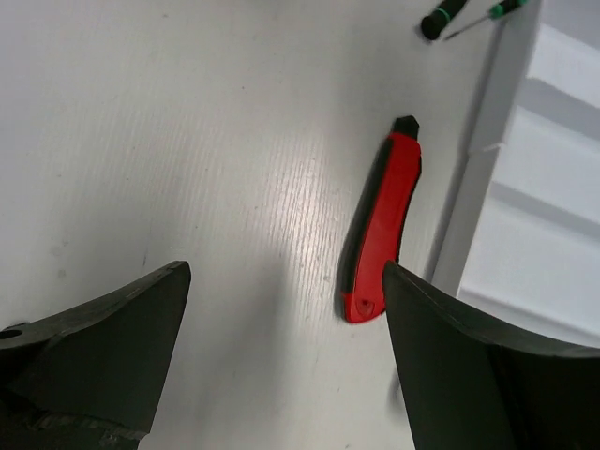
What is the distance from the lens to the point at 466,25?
11.68 inches

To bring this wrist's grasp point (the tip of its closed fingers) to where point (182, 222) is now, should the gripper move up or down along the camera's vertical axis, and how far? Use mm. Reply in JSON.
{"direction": "up", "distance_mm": 22}

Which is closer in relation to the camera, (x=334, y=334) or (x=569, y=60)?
(x=334, y=334)

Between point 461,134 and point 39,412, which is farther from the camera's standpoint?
point 461,134

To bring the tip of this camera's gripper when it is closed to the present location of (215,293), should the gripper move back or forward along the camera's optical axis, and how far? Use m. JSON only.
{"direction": "forward", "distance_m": 0.108}

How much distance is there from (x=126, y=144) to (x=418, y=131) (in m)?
0.216

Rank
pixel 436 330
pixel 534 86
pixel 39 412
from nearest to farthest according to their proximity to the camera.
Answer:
pixel 39 412 < pixel 436 330 < pixel 534 86

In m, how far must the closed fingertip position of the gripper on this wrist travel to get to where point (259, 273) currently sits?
0.117

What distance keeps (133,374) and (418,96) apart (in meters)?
0.275

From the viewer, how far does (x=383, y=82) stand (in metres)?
0.283

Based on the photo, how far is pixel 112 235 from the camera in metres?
0.247

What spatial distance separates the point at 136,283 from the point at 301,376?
185 mm

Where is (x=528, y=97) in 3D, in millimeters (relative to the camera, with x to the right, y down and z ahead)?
(179, -104, 285)

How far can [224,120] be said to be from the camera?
262mm

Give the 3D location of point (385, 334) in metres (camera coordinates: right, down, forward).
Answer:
(0.065, 0.079, 0.279)

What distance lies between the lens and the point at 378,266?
258 millimetres

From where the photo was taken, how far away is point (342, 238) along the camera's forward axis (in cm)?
27.4

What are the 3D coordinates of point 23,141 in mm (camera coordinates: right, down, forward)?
(-182, -59, 239)

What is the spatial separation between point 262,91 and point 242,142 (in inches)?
1.62

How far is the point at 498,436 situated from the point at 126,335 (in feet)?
0.292

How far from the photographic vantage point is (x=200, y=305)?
25.6 centimetres

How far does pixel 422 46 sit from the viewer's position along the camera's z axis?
290mm

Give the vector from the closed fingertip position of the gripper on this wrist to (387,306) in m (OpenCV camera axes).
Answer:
(0.040, 0.013, -0.006)

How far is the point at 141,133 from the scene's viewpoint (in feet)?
0.826

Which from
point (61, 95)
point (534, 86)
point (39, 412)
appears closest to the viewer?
point (39, 412)

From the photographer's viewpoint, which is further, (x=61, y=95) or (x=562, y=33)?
(x=562, y=33)

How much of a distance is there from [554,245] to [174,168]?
307 mm
